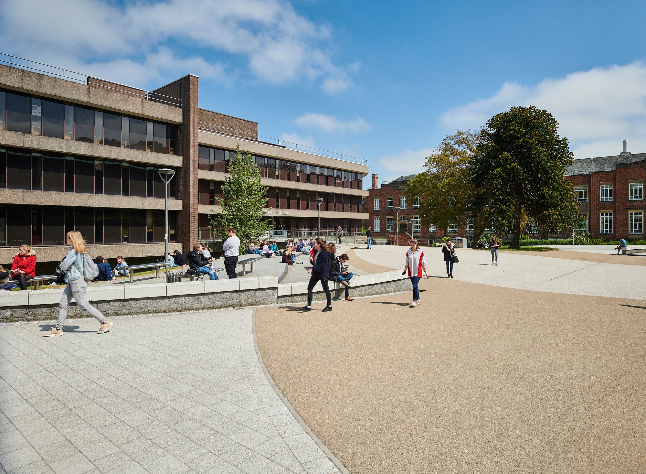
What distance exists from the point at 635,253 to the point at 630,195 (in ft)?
93.6

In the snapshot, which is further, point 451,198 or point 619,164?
point 619,164

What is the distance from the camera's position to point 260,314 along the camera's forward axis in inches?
336

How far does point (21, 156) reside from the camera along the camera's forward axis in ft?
76.5

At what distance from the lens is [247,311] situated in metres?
8.87

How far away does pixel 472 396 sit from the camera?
4.23 meters

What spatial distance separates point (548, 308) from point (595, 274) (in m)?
10.8

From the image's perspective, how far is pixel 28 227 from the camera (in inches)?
933

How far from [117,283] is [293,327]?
25.9 feet

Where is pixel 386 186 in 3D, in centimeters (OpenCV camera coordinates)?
(1262, -1013, 7400)

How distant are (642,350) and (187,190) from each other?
29.7 metres

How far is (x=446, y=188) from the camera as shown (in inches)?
1609

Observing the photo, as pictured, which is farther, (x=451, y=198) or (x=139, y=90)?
(x=451, y=198)

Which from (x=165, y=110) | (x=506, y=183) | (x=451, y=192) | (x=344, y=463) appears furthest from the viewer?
(x=451, y=192)

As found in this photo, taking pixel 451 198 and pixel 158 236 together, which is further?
pixel 451 198

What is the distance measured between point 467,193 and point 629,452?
4112 cm

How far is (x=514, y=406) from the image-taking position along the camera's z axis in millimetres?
4000

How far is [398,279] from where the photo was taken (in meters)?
12.2

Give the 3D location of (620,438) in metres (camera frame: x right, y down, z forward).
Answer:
(2.69, 1.82, 3.34)

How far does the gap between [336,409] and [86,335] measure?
5.17 meters

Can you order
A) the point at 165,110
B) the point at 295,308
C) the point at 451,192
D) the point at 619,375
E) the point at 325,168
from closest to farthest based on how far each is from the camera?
the point at 619,375 → the point at 295,308 → the point at 165,110 → the point at 451,192 → the point at 325,168

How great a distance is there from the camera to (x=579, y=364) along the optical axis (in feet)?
17.4

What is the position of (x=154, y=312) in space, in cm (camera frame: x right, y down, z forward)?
(-381, 170, 835)
